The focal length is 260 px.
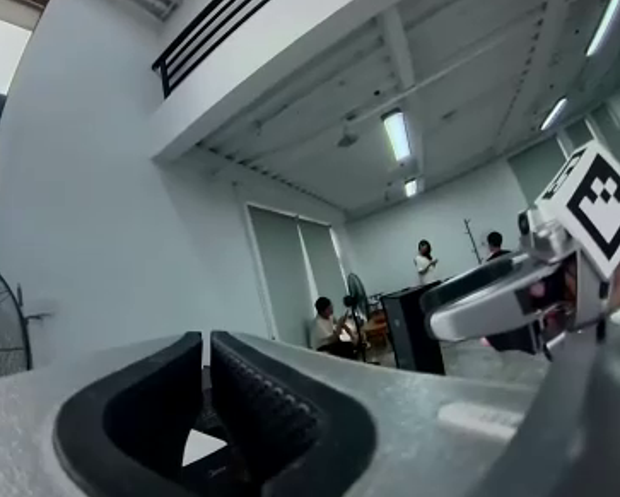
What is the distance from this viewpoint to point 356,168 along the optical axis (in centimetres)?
408.8

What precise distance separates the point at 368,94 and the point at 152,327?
2.745 meters

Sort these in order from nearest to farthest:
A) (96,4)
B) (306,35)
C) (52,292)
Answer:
(52,292) < (306,35) < (96,4)

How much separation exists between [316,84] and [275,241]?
2160 millimetres

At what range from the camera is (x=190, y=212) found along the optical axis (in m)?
1.993

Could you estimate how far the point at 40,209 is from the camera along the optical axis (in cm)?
86.1

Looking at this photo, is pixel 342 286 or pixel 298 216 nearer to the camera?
pixel 298 216

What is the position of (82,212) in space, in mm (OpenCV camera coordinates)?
(-1312, -175, 1108)

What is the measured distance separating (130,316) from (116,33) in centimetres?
286.2

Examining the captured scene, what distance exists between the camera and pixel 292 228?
4.321m

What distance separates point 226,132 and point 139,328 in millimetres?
1857

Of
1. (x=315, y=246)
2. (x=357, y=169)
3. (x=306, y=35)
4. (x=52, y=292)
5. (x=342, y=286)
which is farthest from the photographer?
(x=342, y=286)

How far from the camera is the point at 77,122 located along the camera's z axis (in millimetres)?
1132

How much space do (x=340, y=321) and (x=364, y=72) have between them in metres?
2.975

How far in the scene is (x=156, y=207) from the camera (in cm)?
166.5

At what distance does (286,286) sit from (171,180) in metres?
2.141

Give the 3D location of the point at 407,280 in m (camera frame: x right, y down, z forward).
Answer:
(2.009, 0.679, 5.611)

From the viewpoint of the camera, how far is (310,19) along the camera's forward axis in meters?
1.175

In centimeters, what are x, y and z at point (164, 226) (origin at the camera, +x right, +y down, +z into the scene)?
(-106.5, -14.6, 170.5)

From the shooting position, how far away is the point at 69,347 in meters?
0.903

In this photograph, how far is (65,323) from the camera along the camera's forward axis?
91.2 cm

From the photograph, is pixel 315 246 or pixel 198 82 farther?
pixel 315 246
